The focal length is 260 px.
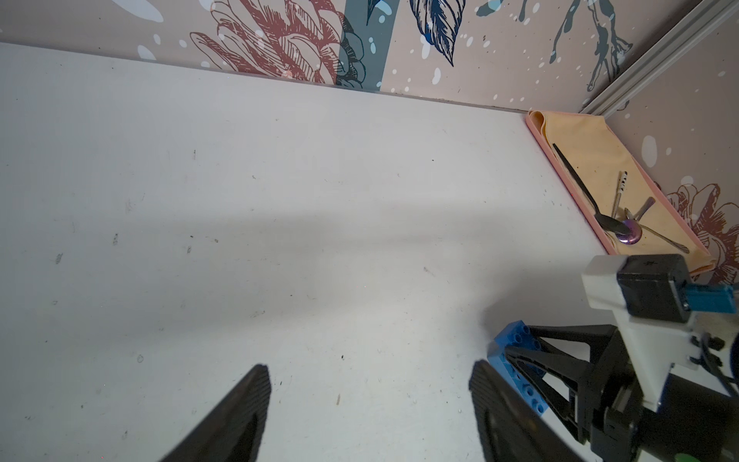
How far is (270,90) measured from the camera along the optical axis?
0.390m

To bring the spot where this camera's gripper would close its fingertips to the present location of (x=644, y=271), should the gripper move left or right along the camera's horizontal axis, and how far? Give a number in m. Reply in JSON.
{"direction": "right", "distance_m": 0.166}

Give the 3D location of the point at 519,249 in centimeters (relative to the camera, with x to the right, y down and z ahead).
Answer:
(22.5, 3.2, 38.3)

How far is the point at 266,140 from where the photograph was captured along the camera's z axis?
346mm

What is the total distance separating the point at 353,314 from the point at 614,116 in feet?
2.573

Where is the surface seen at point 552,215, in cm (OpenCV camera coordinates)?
(31.4, -1.6, 43.9)

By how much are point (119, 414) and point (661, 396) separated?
37.6 cm

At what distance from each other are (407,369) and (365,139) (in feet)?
0.973

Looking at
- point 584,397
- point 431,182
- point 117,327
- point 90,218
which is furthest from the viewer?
point 431,182

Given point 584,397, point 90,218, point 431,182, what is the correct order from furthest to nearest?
1. point 431,182
2. point 90,218
3. point 584,397

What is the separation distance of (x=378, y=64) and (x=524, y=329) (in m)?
0.446

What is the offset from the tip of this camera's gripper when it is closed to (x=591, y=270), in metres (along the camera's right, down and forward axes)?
(0.151, -0.023, 0.080)

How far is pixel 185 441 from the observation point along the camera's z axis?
6.3 centimetres

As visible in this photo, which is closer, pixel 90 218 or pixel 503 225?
pixel 90 218

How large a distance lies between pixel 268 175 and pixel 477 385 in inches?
11.94

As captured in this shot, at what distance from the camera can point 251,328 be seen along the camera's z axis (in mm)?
243

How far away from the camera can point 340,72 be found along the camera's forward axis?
0.460m

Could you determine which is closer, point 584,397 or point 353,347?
point 584,397

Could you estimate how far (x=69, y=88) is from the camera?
302mm

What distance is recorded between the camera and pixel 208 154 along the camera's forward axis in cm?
31.2

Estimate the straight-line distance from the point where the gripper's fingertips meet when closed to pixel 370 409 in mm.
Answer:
180

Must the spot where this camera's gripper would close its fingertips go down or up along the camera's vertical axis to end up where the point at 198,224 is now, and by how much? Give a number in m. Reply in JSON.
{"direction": "up", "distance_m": 0.052}

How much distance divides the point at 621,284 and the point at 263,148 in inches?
14.44

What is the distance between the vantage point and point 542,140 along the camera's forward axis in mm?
521

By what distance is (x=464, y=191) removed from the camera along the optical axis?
40.7cm

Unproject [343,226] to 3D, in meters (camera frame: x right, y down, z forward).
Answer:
(-0.030, 0.000, 0.319)

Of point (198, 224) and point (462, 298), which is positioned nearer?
point (198, 224)
